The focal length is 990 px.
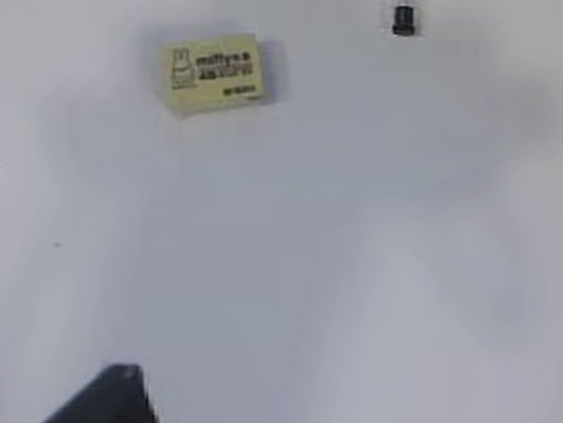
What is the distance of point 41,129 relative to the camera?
1.129 feet

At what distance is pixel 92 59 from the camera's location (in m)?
0.347

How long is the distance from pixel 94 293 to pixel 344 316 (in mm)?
81

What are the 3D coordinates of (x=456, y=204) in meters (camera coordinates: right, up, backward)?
(0.060, 0.002, -0.339)

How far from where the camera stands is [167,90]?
333mm

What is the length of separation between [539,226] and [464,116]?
0.046 meters

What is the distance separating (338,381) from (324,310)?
24mm

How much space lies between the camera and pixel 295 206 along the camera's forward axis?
33.9cm

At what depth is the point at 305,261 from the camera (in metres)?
0.337

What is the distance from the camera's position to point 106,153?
343 mm

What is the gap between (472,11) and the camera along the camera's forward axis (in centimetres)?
34.9

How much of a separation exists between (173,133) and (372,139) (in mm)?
67

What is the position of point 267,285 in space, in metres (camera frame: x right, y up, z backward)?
(-0.005, -0.025, -0.336)

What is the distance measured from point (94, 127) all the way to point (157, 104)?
0.022m

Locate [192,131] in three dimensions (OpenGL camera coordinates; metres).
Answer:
(-0.030, 0.027, -0.344)

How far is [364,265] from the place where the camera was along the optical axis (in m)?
0.336

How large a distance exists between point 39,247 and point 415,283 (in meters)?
0.123

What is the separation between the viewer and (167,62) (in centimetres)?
33.5
